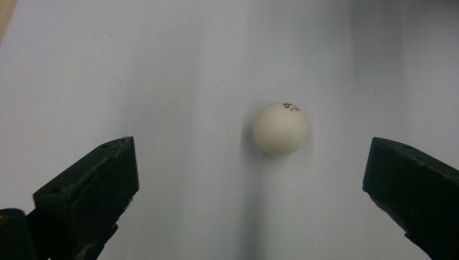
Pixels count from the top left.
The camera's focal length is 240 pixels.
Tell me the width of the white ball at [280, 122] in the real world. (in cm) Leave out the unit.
3.8
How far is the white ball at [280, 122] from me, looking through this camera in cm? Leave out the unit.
15.9
